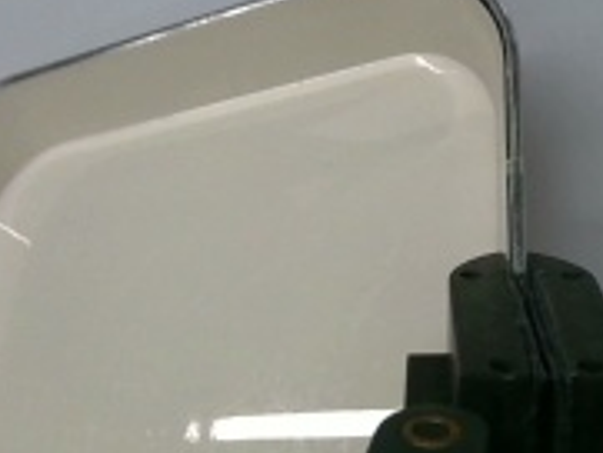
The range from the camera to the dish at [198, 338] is fourteen centimetres.
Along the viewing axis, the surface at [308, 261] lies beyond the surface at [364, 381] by two centimetres.
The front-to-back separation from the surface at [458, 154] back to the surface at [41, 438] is three centimetres.
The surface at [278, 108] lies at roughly seventeen centimetres from the camera.
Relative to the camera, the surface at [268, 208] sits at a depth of fifteen centimetres.
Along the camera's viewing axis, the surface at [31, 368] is seventeen centimetres out.
